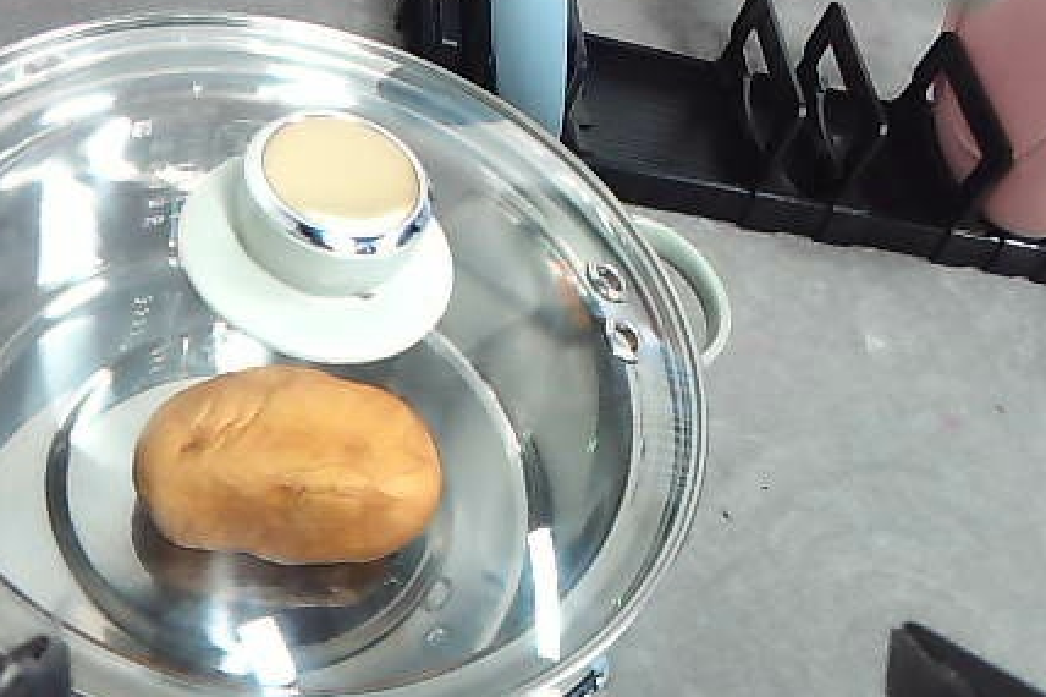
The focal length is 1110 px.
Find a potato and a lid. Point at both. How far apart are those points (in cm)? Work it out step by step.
Potato: at (292, 465), depth ≈ 33.0 cm
Lid: at (3, 314), depth ≈ 34.4 cm
Difference in the image plane ≈ 10.2 cm
Depth difference = 34.4 - 33.0 = 1.4 cm
Straight-line distance = √(difference in the image plane² + depth difference²) = √(10.2² + 1.4²) = 10.3 cm
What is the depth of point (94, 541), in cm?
37.0
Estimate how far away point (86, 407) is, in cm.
38.8
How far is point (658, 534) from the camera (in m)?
0.312
